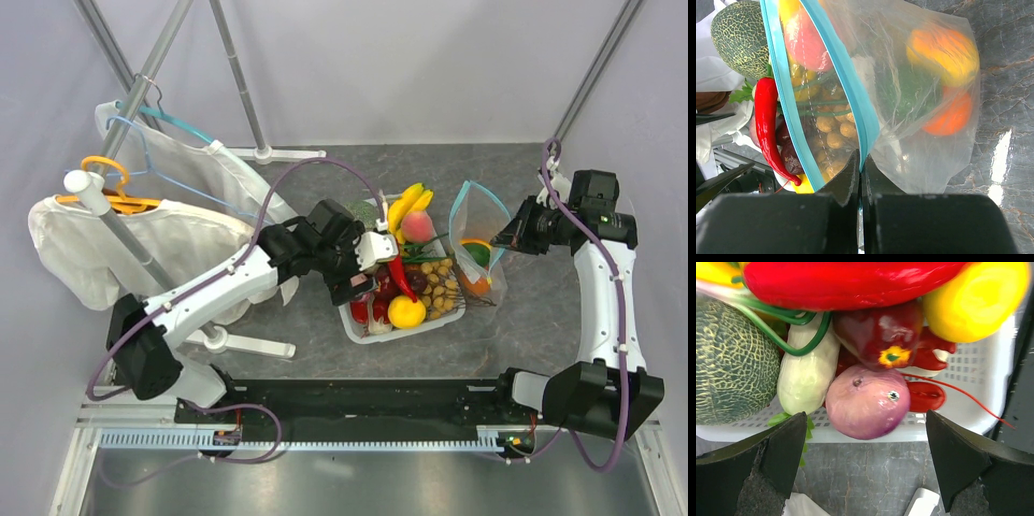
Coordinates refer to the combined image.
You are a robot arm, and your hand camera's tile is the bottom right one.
the white tray @ 983,376 less than 9 centimetres from the end effector fingertips
True or false?
Answer: False.
tool tip to the purple onion @ 867,402, distance please
A rough figure will do. Tell me briefly.
Answer: Close to 2 centimetres.
